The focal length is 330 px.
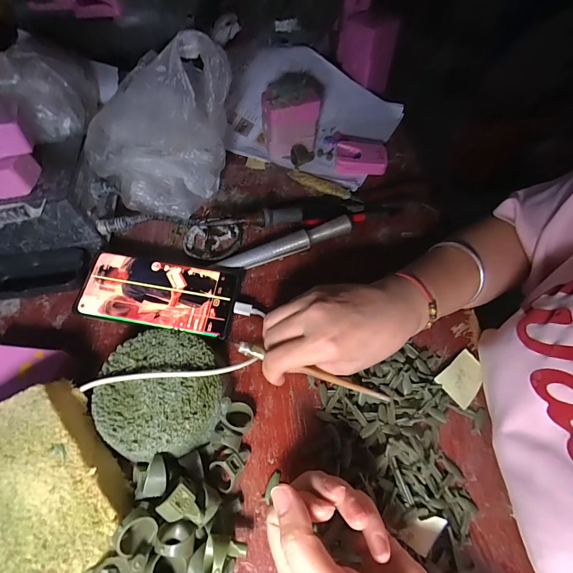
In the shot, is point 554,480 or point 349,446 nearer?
point 554,480

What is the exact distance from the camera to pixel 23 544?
0.215 m

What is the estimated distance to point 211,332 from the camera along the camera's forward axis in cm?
33.2

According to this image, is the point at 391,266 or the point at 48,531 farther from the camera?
the point at 391,266

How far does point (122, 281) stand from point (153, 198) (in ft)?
0.374

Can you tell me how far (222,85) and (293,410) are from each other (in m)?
0.318

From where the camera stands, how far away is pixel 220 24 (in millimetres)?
542

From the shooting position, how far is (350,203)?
0.440m

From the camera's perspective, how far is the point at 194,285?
0.350m

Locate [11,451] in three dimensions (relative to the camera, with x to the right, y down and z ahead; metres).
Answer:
(-0.188, 0.113, 0.226)

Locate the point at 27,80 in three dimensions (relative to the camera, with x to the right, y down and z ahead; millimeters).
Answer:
(-279, -222, 356)

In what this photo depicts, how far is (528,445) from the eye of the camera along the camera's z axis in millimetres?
218

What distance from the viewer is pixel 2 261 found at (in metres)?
0.373

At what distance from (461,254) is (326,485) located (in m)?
0.245

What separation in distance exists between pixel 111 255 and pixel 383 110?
19.05 inches

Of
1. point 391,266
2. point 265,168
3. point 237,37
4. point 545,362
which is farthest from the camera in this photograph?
point 237,37

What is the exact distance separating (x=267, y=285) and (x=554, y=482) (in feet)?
0.923

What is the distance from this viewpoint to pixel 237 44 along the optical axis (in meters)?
0.547

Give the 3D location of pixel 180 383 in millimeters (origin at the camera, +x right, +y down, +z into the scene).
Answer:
(-87, 79, 270)

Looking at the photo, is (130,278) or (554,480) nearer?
(554,480)

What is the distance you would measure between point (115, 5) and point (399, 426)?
0.608m

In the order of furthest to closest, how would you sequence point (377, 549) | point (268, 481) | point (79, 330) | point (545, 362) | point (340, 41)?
point (340, 41), point (79, 330), point (268, 481), point (545, 362), point (377, 549)

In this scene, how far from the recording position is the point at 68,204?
1.088ft
